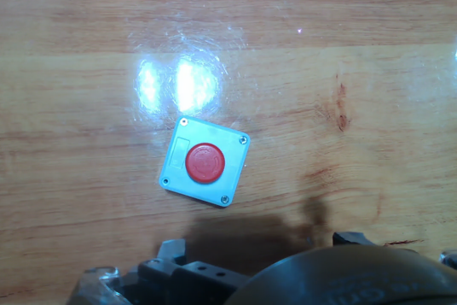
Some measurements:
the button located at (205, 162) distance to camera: 0.34 meters.
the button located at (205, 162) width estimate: 0.03 meters.
